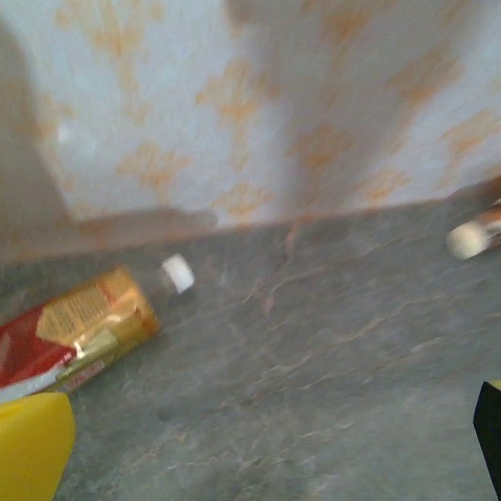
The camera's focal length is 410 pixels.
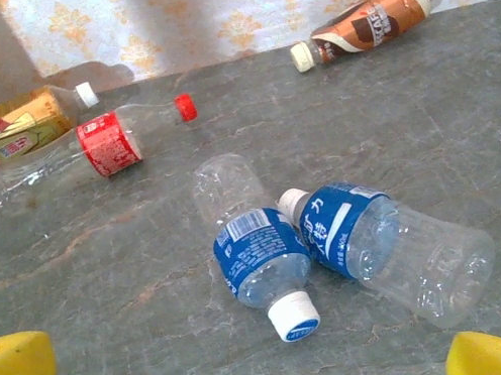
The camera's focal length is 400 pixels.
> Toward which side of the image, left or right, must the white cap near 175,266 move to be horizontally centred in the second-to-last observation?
Right.
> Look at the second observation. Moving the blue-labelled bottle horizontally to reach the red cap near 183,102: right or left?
Left.
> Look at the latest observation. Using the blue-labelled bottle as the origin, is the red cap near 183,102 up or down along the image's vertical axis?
Up.
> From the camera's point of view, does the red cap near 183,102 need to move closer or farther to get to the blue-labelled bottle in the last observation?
Closer.
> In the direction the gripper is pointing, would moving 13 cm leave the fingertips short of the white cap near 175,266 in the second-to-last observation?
Yes.
